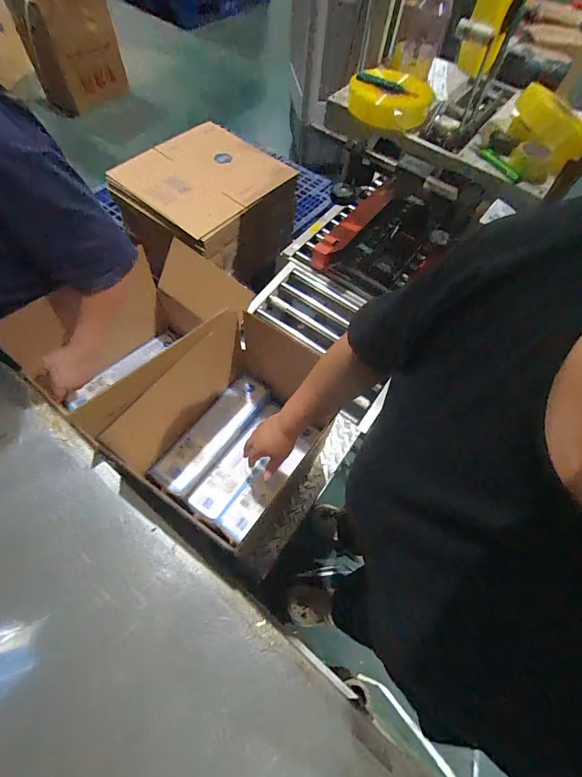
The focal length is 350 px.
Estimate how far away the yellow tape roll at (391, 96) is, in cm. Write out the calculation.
Edge pixels: (347, 100), (434, 100)
Real size ≈ 25.6 cm
Size in pixels = 434 - 347 = 87 px
Distance from the camera = focal length * real size / size in pixels = 350 * 25.6 / 87 = 103.0 cm
